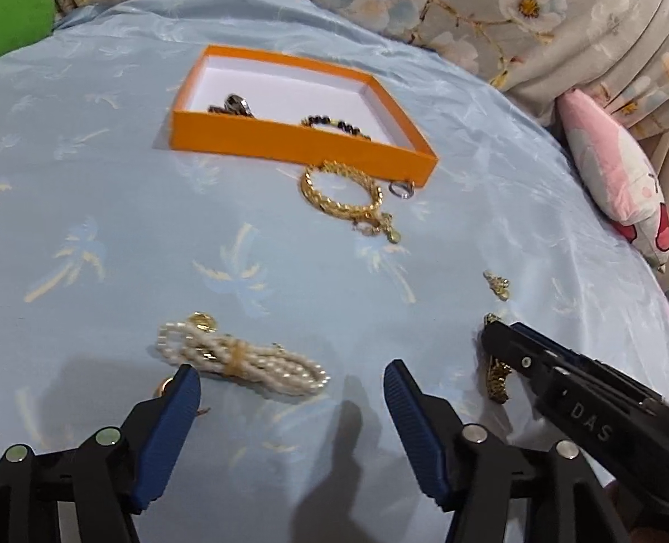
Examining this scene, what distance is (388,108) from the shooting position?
346 mm

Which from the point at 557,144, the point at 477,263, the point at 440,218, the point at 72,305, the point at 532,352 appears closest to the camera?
the point at 72,305

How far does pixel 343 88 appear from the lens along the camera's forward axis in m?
0.394

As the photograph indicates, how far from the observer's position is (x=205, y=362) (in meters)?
0.124

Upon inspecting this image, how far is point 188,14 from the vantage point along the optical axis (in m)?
0.409

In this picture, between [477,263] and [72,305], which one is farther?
[477,263]

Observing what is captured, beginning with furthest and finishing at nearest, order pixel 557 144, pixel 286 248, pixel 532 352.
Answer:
pixel 557 144 → pixel 286 248 → pixel 532 352

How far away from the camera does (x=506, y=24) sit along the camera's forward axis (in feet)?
1.670

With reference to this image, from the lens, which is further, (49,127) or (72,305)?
(49,127)

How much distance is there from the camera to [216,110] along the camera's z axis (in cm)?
24.7

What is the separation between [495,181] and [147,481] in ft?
1.374

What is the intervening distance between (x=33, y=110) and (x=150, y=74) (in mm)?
140

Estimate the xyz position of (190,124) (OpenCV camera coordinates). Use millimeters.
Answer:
(-94, -101, 201)

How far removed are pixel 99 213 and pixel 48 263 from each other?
0.141ft

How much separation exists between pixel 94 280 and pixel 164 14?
537 millimetres

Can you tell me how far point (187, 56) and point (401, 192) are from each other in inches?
13.22

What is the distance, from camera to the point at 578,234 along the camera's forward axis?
39.2 cm

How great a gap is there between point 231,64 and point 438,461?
423mm

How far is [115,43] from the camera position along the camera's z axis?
332 mm

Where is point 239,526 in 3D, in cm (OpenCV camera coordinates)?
(-3.0, 8.9, 9.2)

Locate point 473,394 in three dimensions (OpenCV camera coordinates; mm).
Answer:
(74, 63, 161)

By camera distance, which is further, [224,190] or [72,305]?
[224,190]

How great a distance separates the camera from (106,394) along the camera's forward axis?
10.4cm
